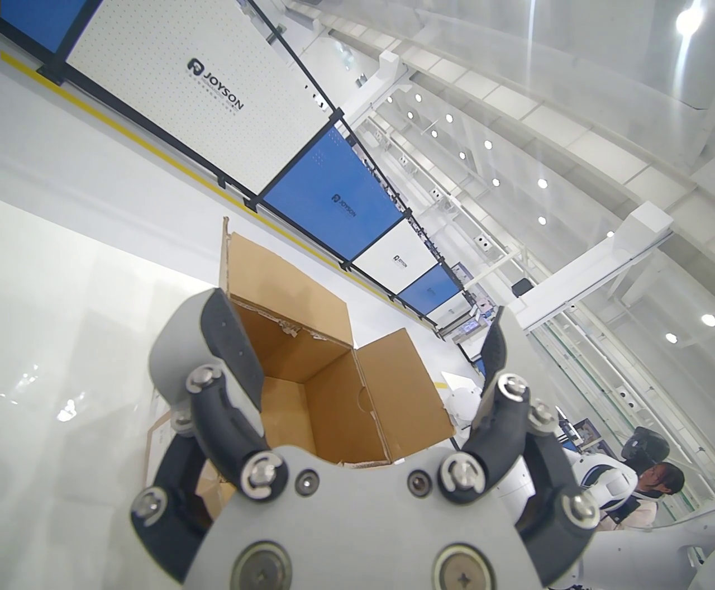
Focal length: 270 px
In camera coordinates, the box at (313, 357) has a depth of 0.5 m.
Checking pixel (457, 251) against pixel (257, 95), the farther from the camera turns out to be pixel (457, 251).
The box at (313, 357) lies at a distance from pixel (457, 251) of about 6.3 m.
